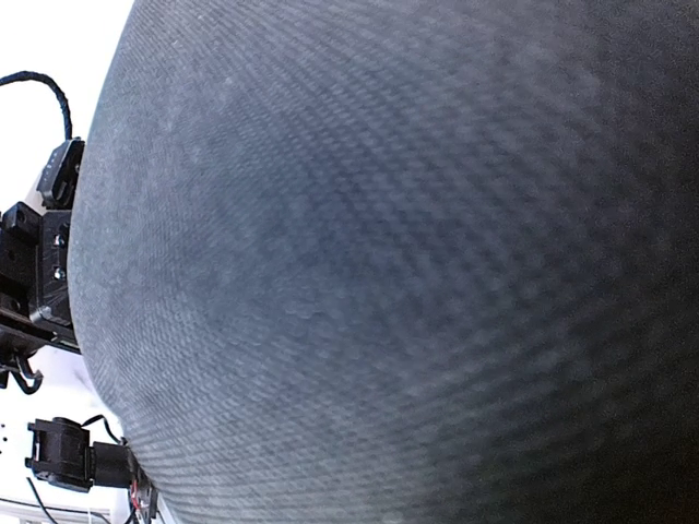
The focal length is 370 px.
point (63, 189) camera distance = 19.7 centimetres
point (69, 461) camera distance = 30.9 centimetres
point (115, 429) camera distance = 47.3 centimetres
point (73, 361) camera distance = 50.8 centimetres
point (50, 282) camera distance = 14.6 centimetres
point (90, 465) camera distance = 33.8 centimetres
